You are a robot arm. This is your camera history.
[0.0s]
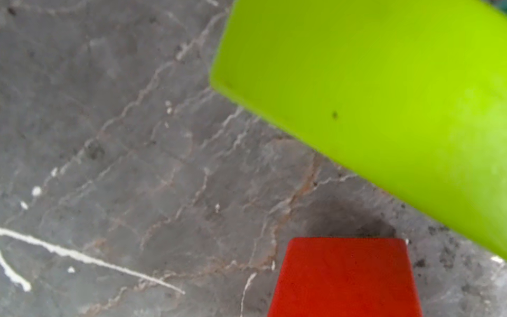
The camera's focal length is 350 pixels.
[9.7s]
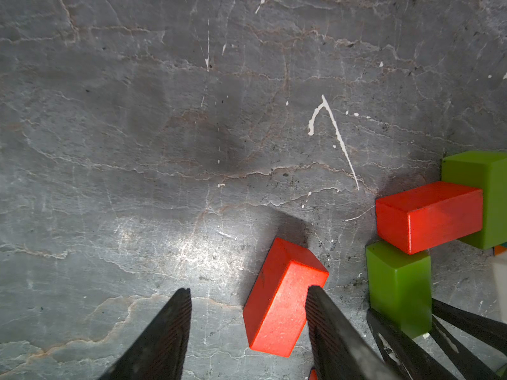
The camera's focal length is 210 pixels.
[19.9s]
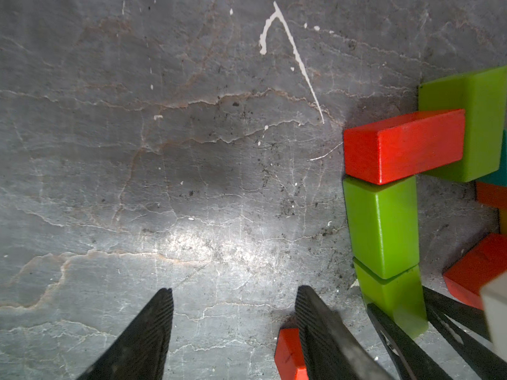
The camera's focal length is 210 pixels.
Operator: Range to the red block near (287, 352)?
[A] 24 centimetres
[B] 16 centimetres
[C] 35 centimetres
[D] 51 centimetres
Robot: [B] 16 centimetres
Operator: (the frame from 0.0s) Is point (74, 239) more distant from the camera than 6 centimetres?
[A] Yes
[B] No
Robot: [A] Yes
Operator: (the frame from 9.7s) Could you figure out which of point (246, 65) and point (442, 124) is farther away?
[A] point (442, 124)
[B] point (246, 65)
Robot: [A] point (442, 124)
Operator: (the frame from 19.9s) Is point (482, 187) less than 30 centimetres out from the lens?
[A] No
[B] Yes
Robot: [B] Yes
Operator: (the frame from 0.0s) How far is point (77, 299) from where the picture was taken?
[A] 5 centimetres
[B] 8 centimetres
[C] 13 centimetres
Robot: [C] 13 centimetres
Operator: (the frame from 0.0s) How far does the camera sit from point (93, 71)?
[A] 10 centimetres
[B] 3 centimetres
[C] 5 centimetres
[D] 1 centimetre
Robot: [A] 10 centimetres
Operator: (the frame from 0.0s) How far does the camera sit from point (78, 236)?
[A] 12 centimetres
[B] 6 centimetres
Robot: [A] 12 centimetres
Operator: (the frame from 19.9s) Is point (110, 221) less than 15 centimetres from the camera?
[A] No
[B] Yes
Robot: [B] Yes
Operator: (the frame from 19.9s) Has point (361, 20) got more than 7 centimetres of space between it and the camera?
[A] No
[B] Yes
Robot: [B] Yes
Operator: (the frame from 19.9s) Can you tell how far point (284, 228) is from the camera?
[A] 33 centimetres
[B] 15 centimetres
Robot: [B] 15 centimetres
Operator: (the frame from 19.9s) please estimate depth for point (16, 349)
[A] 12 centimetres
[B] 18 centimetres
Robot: [A] 12 centimetres
